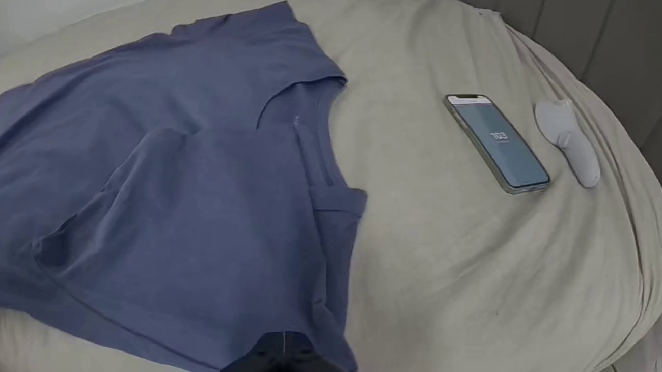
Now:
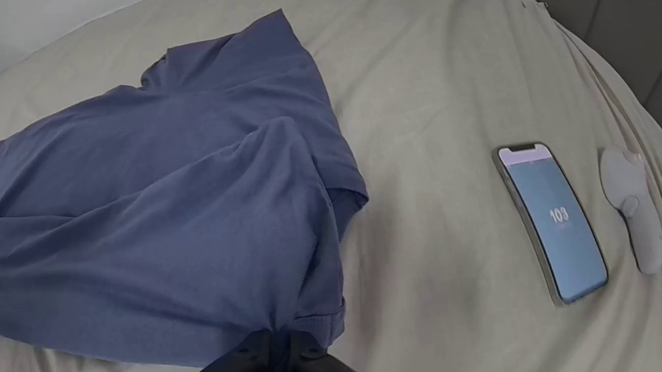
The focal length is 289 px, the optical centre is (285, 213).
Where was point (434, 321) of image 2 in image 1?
[408, 185]
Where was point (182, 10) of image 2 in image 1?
[190, 6]
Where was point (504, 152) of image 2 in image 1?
[452, 98]
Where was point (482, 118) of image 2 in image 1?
[435, 79]
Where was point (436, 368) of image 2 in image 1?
[416, 215]
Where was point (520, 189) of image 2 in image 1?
[465, 118]
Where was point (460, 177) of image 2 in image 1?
[418, 109]
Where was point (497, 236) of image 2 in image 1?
[449, 142]
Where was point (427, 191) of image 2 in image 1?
[394, 114]
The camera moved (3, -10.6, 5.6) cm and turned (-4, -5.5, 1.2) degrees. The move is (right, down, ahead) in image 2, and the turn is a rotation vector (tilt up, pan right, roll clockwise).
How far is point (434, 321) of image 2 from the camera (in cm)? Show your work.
Match in image 1: (408, 185)
Lens distortion: too large to triangulate
Depth: about 15.3 cm
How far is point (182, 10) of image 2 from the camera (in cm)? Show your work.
Match in image 1: (190, 6)
Lens distortion: too large to triangulate
Depth: about 47.5 cm
